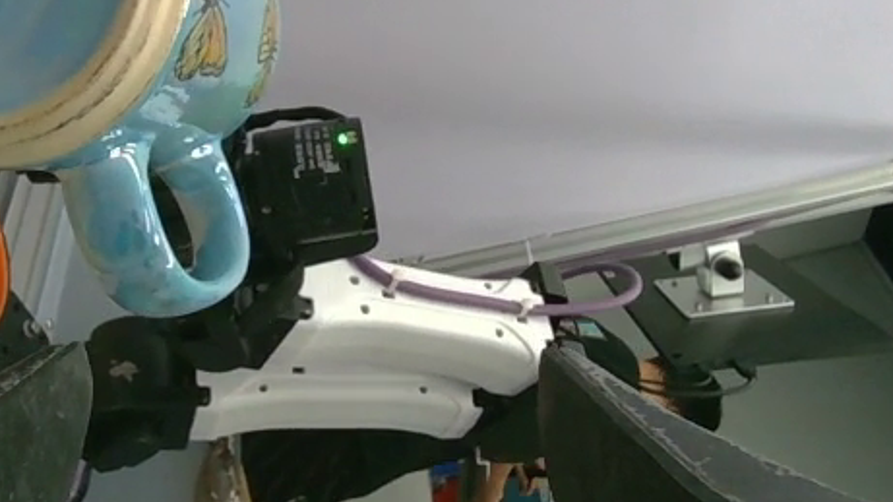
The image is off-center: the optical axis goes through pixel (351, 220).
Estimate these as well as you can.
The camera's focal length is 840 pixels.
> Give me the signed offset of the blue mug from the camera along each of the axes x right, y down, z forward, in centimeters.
(-6.1, -4.2, 16.2)
